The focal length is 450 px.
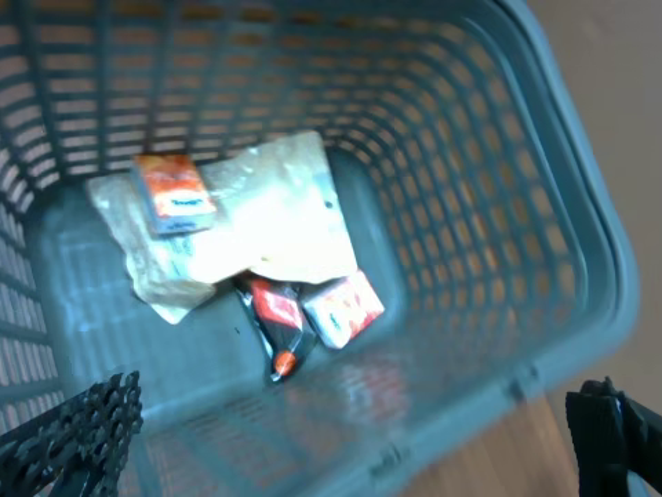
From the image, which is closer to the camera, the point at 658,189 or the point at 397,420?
the point at 397,420

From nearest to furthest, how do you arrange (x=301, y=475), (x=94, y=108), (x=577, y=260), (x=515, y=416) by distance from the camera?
(x=301, y=475)
(x=94, y=108)
(x=577, y=260)
(x=515, y=416)

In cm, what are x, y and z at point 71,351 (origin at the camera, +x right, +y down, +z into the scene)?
(-21.4, 8.5, 37.6)

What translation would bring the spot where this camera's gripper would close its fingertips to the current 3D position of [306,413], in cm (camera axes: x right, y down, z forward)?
(-2.0, 8.3, 22.2)

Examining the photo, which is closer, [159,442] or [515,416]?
[159,442]

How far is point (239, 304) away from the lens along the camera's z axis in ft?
1.473

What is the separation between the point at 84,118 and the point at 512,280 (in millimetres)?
376

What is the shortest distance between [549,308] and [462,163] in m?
0.159

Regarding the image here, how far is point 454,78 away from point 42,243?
38.8cm

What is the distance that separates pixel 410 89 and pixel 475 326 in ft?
0.776

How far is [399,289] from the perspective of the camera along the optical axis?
529 mm

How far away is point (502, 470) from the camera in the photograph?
1.891 ft

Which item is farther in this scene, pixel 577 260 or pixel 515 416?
pixel 515 416

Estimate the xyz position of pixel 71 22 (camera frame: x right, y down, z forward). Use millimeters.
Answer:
(-144, -125, 253)

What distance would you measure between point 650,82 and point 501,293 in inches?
11.13

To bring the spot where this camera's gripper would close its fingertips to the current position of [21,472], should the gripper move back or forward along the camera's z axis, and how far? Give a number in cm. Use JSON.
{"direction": "back", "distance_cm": 2.8}

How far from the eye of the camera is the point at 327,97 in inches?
16.75

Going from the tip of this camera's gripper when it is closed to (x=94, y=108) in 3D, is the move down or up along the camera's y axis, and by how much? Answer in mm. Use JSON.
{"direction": "up", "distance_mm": 134}

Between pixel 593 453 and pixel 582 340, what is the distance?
24.5 cm

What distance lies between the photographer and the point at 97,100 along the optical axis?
32.0 centimetres

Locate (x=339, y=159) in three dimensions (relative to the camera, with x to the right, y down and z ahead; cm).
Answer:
(1.2, -10.8, 54.3)

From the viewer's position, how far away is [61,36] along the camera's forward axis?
26.0cm

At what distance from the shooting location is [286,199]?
460 mm

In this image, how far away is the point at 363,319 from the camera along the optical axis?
47.5cm

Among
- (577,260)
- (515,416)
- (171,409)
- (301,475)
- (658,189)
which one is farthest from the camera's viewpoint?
(515,416)

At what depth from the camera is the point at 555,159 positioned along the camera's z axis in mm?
352

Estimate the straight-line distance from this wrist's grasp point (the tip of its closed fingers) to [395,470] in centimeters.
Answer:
15.3
